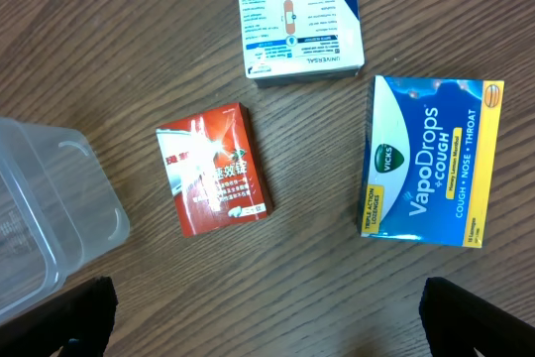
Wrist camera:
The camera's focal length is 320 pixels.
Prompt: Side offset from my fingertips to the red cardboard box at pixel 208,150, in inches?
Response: 1.6 in to the left.

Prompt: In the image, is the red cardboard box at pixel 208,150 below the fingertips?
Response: No.

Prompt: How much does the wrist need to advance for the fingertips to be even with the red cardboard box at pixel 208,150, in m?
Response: 0.152 m.

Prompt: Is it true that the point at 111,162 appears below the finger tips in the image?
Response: No.

